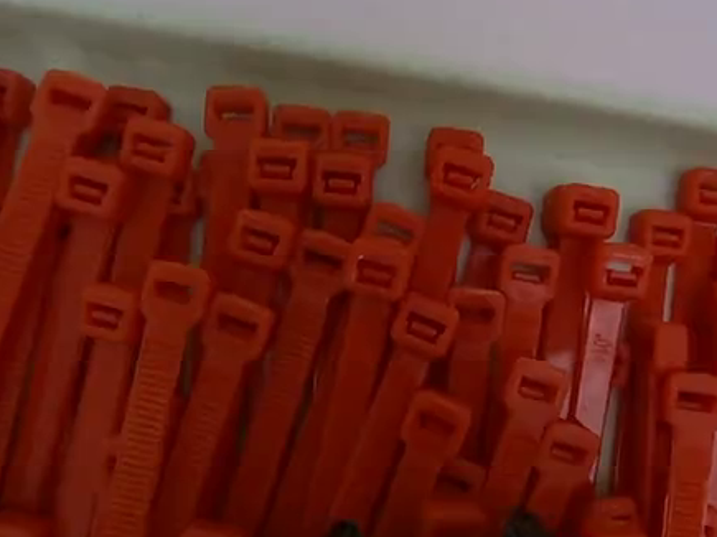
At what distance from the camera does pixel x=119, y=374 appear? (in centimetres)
9.9 centimetres

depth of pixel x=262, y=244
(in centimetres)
10.1 centimetres

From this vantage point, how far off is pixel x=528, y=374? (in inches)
3.7 inches

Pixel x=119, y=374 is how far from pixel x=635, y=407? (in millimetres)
80 millimetres

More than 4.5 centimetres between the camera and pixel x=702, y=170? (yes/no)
yes

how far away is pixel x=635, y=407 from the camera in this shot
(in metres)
0.099 metres

